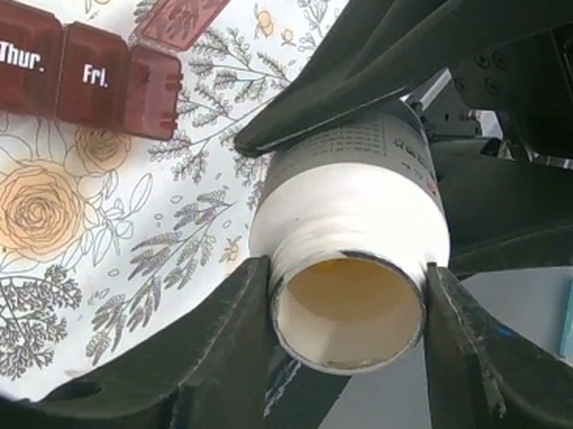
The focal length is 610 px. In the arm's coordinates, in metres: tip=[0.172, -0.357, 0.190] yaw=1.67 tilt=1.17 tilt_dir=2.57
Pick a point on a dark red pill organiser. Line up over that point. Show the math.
Dark red pill organiser: at (0, 53)
Going straight down, the gripper lands at: (349, 277)
Offset right in the image ≈ -0.015 m
Offset up in the image ≈ 0.066 m
Image right, in the arm's axes = (cos(yaw), sin(yaw)) = (cos(1.67), sin(1.67)) = (-0.099, 0.995)
Image up, in the arm's axes = (-sin(yaw), cos(yaw)) = (-0.995, -0.099)
Move = offset right × image right + offset up × image up = -0.015 × (-0.099, 0.995) + 0.066 × (-0.995, -0.099) = (-0.064, -0.021) m
Goal = tip + move = (0.172, -0.357) + (-0.064, -0.021) = (0.108, -0.378) m
Distance to move = √((-0.064)² + (-0.021)²) = 0.067 m
Already lined up (within 0.02 m)? 0.067 ≥ 0.02, so no
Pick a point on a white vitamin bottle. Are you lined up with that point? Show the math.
White vitamin bottle: at (347, 222)
Going straight down, the gripper lands at: (349, 277)
Offset right in the image ≈ -0.012 m
Offset up in the image ≈ 0.015 m
Image right, in the arm's axes = (cos(yaw), sin(yaw)) = (cos(1.67), sin(1.67)) = (-0.099, 0.995)
Image up, in the arm's axes = (-sin(yaw), cos(yaw)) = (-0.995, -0.099)
Move = offset right × image right + offset up × image up = -0.012 × (-0.099, 0.995) + 0.015 × (-0.995, -0.099) = (-0.014, -0.013) m
Goal = tip + move = (0.172, -0.357) + (-0.014, -0.013) = (0.158, -0.370) m
Distance to move = √((-0.014)² + (-0.013)²) = 0.019 m
Lined up (within 0.02 m)? 0.019 < 0.02, so yes
